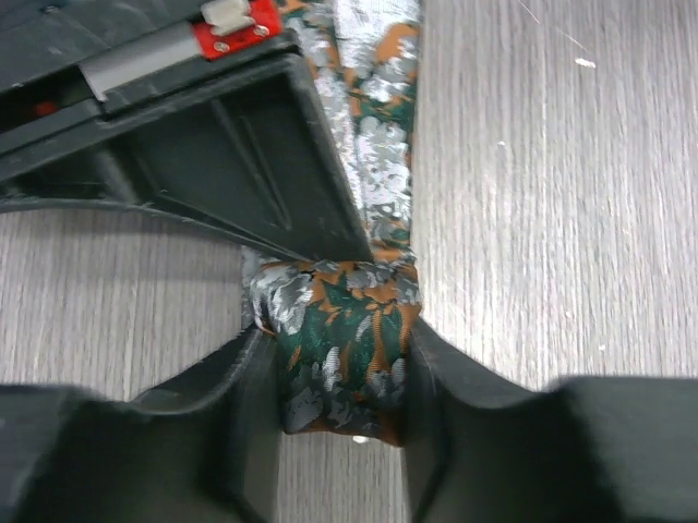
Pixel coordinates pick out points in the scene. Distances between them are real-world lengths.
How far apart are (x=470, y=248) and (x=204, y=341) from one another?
11.3 cm

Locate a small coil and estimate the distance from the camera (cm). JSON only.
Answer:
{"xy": [344, 327], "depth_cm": 11.5}

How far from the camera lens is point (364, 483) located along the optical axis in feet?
0.530

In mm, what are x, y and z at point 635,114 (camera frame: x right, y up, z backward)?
(124, 65, -184)

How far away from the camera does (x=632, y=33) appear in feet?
0.620

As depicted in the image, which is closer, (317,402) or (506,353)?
(317,402)

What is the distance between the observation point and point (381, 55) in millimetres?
165

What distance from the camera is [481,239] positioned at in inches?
6.90

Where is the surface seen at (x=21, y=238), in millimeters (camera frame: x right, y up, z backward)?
(-133, 10, -172)

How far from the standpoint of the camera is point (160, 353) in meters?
0.167

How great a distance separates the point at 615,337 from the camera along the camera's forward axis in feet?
0.559

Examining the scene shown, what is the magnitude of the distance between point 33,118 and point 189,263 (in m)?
0.078

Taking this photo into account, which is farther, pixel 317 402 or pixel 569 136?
pixel 569 136

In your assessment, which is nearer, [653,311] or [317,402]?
[317,402]

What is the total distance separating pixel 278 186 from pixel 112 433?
0.308ft

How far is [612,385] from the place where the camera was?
3.5cm

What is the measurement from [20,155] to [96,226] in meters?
0.071

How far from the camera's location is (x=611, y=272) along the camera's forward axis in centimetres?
17.4
